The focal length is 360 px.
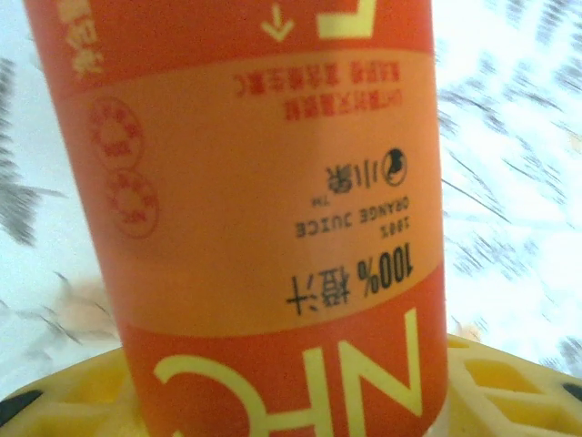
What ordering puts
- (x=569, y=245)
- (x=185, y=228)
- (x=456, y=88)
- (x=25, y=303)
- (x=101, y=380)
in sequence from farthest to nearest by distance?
1. (x=569, y=245)
2. (x=456, y=88)
3. (x=25, y=303)
4. (x=101, y=380)
5. (x=185, y=228)

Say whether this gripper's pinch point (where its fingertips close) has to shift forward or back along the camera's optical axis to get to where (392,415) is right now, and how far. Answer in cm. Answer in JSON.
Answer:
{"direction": "back", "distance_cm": 4.2}

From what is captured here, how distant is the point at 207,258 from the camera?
1.78 inches

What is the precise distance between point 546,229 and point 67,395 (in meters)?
0.18

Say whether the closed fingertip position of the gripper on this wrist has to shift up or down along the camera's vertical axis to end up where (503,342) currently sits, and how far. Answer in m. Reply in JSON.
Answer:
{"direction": "down", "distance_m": 0.019}

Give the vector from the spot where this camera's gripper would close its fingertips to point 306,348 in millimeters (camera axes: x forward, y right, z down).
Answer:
(-47, 0, -17)

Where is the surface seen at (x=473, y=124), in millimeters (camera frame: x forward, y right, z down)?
(141, 72, -38)

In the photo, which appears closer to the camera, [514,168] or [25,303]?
[25,303]

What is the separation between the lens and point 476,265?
0.14 metres

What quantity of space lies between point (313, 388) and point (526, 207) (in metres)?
0.14

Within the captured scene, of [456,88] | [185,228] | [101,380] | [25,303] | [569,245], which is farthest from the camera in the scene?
[569,245]

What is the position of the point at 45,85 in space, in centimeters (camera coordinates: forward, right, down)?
(9.7, -6.9, -3.7)

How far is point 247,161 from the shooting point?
44 mm

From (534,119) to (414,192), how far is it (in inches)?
5.32

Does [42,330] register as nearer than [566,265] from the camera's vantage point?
Yes

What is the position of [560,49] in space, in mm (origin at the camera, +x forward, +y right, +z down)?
(153, 116, -74)

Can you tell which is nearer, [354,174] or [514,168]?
[354,174]

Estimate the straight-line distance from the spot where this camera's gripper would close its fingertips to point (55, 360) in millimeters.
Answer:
71

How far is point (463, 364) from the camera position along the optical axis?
2.75 inches

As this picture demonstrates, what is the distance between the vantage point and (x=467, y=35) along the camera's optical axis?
13.8cm

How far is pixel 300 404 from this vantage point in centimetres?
4.8

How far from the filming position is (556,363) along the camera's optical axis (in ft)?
0.53

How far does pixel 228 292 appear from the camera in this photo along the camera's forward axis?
4.6cm

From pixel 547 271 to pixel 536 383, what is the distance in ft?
0.39

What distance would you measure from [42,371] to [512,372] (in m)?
0.12

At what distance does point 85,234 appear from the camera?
0.10 metres

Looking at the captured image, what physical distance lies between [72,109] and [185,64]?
0.02 meters
